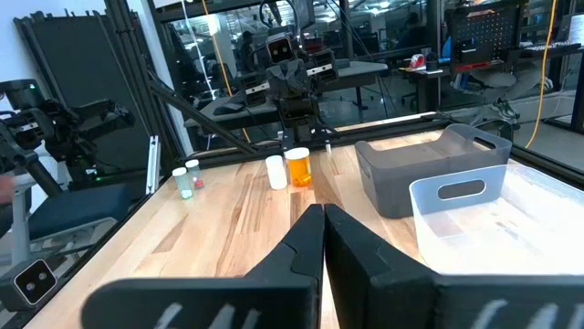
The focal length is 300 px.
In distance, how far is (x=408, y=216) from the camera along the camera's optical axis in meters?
0.423

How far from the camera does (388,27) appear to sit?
3408 millimetres

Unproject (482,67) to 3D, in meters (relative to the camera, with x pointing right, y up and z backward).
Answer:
(1.384, 0.730, -2.207)

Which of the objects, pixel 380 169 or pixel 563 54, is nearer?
pixel 380 169

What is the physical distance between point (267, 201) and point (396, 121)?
49.1 cm

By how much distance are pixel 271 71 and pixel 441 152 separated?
343mm

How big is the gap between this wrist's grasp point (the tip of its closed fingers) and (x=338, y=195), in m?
0.418

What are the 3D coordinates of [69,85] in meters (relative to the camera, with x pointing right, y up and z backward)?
(-2.113, 0.725, -2.694)

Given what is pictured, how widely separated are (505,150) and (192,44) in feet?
12.569

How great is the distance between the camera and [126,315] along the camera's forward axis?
0.117 feet

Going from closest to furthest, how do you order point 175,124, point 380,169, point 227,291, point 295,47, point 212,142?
1. point 227,291
2. point 380,169
3. point 295,47
4. point 175,124
5. point 212,142

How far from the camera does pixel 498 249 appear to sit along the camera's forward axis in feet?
1.094

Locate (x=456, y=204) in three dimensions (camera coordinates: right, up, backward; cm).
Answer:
(22.6, -5.7, -42.0)

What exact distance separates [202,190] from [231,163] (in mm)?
150

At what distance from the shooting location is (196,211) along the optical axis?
553mm

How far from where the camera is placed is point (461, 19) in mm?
2045

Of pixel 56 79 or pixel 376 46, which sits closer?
pixel 56 79

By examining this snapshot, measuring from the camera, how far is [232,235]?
18.01 inches

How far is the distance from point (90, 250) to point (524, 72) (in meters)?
3.282

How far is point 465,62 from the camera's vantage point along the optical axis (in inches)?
85.51

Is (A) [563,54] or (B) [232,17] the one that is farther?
(B) [232,17]

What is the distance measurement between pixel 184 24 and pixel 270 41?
352.9 cm

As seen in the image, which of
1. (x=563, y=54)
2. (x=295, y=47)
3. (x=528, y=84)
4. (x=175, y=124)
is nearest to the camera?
(x=295, y=47)

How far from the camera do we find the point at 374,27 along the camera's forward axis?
340.7cm

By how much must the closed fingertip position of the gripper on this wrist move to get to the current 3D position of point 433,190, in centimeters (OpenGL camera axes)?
(15.8, -1.4, -25.8)

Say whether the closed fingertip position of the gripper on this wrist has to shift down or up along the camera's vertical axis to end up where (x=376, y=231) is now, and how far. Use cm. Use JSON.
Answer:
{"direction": "down", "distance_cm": 7.4}

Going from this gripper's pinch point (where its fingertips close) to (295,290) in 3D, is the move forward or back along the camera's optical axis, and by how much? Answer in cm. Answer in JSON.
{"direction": "back", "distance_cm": 7.5}
